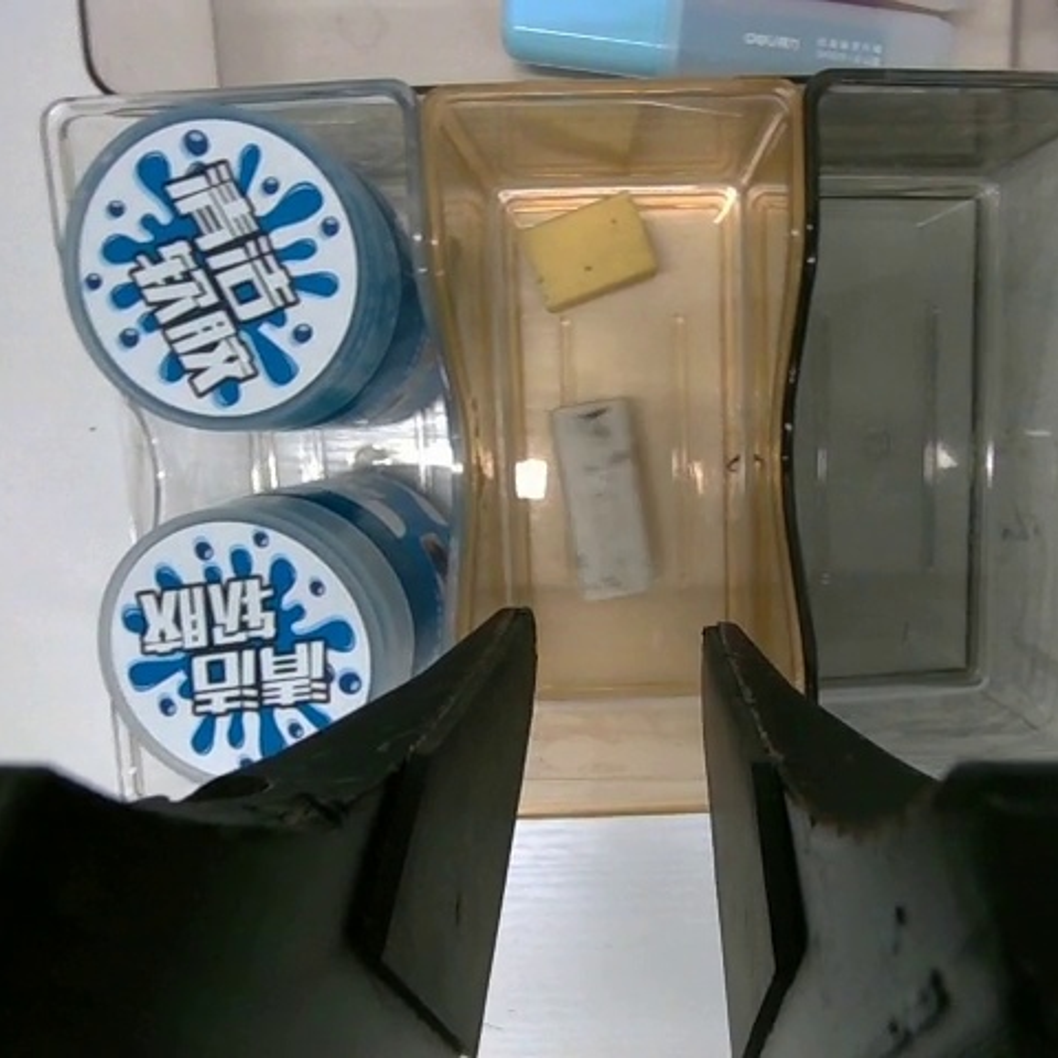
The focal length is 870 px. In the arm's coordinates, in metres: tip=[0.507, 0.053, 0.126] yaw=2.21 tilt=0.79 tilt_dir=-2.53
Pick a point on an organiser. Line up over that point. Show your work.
Organiser: pixel (785, 422)
Where the gripper would land: (618, 564)
Gap right in the image ≈ 0.040 m
Gap up in the image ≈ 0.039 m
Image right, in the arm's axes = (cos(yaw), sin(yaw)) = (cos(2.21), sin(2.21)) = (-0.597, 0.803)
Image up, in the arm's axes = (-sin(yaw), cos(yaw)) = (-0.803, -0.597)
Move = gap right × image right + gap up × image up = 0.040 × (-0.597, 0.803) + 0.039 × (-0.803, -0.597) = (-0.055, 0.009) m
New position = tip + move = (0.507, 0.053) + (-0.055, 0.009) = (0.452, 0.062) m
Length of the move = √((-0.055)² + 0.009²) = 0.056 m
Lined up before the move (within 0.02 m)? 0.056 ≥ 0.02, so no
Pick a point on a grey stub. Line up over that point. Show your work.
Grey stub: pixel (600, 499)
Where the gripper would land: (618, 564)
Gap right in the image ≈ -0.005 m
Gap up in the image ≈ 0.019 m
Image right, in the arm's axes = (cos(yaw), sin(yaw)) = (cos(2.21), sin(2.21)) = (-0.597, 0.803)
Image up, in the arm's axes = (-sin(yaw), cos(yaw)) = (-0.803, -0.597)
Move = gap right × image right + gap up × image up = -0.005 × (-0.597, 0.803) + 0.019 × (-0.803, -0.597) = (-0.012, -0.015) m
New position = tip + move = (0.507, 0.053) + (-0.012, -0.015) = (0.495, 0.038) m
Length of the move = √((-0.012)² + (-0.015)²) = 0.019 m
Lined up before the move (within 0.02 m)? 0.019 < 0.02, so yes
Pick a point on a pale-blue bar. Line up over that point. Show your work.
Pale-blue bar: pixel (717, 31)
Where the gripper would land: (618, 564)
Gap right in the image ≈ 0.025 m
Gap up in the image ≈ 0.140 m
Image right, in the arm's axes = (cos(yaw), sin(yaw)) = (cos(2.21), sin(2.21)) = (-0.597, 0.803)
Image up, in the arm's axes = (-sin(yaw), cos(yaw)) = (-0.803, -0.597)
Move = gap right × image right + gap up × image up = 0.025 × (-0.597, 0.803) + 0.140 × (-0.803, -0.597) = (-0.127, -0.064) m
New position = tip + move = (0.507, 0.053) + (-0.127, -0.064) = (0.380, -0.011) m
Length of the move = √((-0.127)² + (-0.064)²) = 0.142 m
Lined up before the move (within 0.02 m)? 0.142 ≥ 0.02, so no
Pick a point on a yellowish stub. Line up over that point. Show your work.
Yellowish stub: pixel (587, 250)
Where the gripper would land: (618, 564)
Gap right in the image ≈ -0.008 m
Gap up in the image ≈ 0.086 m
Image right, in the arm's axes = (cos(yaw), sin(yaw)) = (cos(2.21), sin(2.21)) = (-0.597, 0.803)
Image up, in the arm's axes = (-sin(yaw), cos(yaw)) = (-0.803, -0.597)
Move = gap right × image right + gap up × image up = -0.008 × (-0.597, 0.803) + 0.086 × (-0.803, -0.597) = (-0.064, -0.058) m
New position = tip + move = (0.507, 0.053) + (-0.064, -0.058) = (0.443, -0.005) m
Length of the move = √((-0.064)² + (-0.058)²) = 0.086 m
Lined up before the move (within 0.02 m)? 0.086 ≥ 0.02, so no
